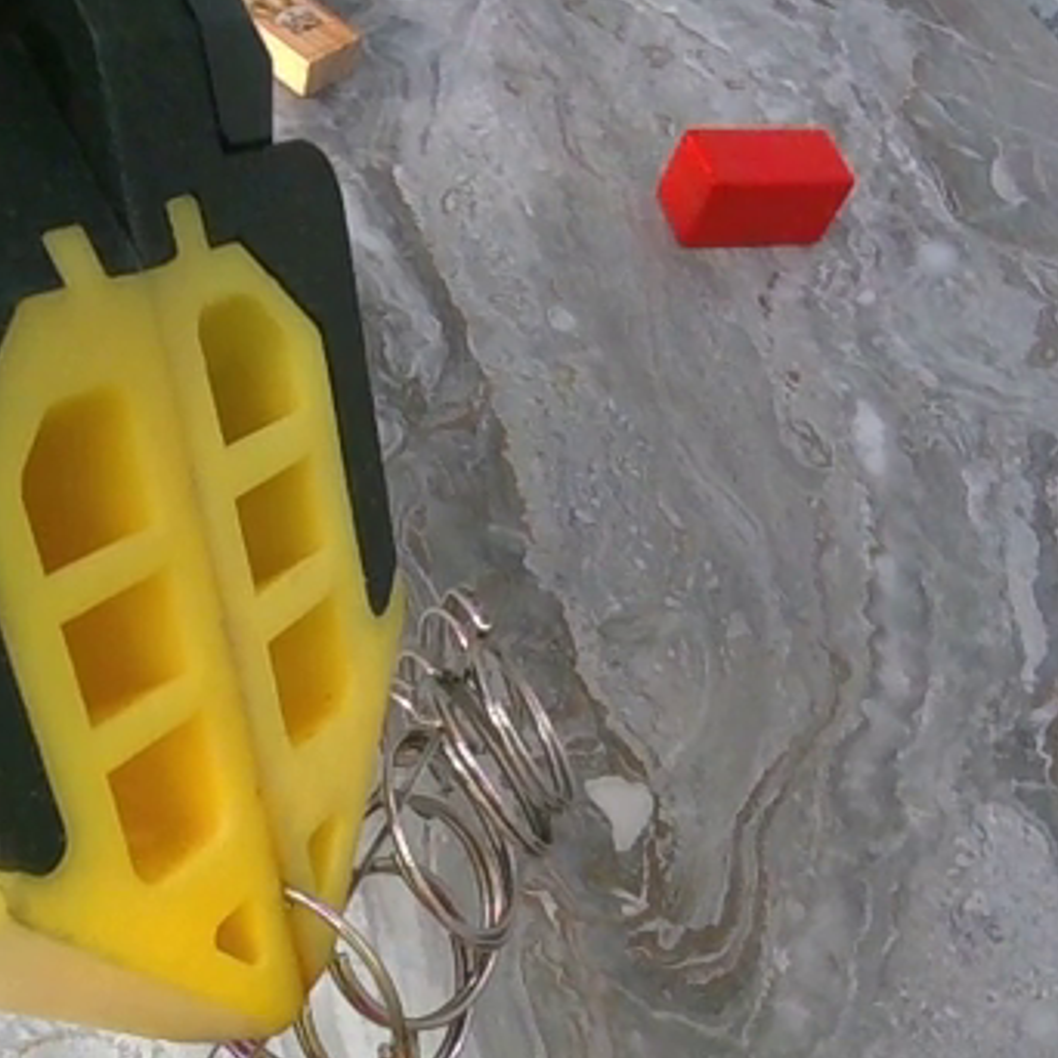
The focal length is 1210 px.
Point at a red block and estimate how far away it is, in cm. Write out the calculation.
Pixel: (737, 190)
Opposite edges: (660, 187), (852, 187)
Apparent size = 852 - 660 = 192 px
True size ≈ 6.8 cm
Distance = focal length * true size / apparent size = 1210 * 6.8 / 192 = 42.9 cm
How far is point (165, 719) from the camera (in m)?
0.084
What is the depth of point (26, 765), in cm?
7.3
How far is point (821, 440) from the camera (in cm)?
41.0
